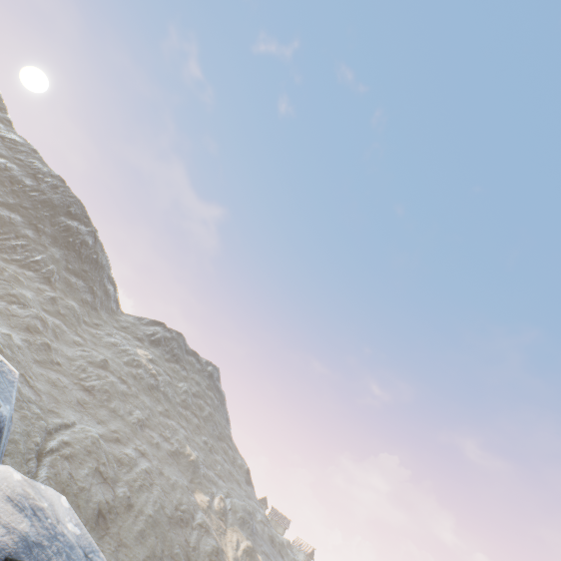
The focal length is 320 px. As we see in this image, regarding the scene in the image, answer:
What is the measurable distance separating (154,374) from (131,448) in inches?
1320

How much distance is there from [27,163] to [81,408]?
68690 millimetres

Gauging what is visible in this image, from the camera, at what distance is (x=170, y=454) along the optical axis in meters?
54.7

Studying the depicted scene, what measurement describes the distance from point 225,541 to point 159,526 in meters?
17.3

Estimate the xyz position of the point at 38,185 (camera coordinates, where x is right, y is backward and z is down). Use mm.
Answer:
(-57795, -79667, -22683)

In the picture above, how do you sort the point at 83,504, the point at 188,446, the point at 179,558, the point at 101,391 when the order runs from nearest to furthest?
the point at 83,504 < the point at 179,558 < the point at 101,391 < the point at 188,446

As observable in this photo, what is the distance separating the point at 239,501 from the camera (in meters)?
61.3

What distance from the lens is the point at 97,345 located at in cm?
6704

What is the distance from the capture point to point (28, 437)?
2783 centimetres

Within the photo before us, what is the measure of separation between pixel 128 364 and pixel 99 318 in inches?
686

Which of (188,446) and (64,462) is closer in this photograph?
(64,462)

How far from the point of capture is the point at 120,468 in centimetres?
3796

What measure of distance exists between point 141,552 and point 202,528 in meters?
15.4

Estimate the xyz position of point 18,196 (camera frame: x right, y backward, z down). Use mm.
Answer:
(-57109, -72902, -18299)

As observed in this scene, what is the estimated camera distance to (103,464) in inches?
1371

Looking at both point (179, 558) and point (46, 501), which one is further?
point (179, 558)

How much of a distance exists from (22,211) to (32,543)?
267 ft

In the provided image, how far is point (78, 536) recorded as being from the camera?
12.9m

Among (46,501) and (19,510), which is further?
(46,501)

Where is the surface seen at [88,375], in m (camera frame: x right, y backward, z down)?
(-30.15, -51.75, 15.13)

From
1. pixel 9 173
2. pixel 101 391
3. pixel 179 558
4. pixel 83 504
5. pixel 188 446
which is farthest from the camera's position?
pixel 9 173

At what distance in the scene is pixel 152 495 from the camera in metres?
38.2

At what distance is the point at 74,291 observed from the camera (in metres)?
74.8
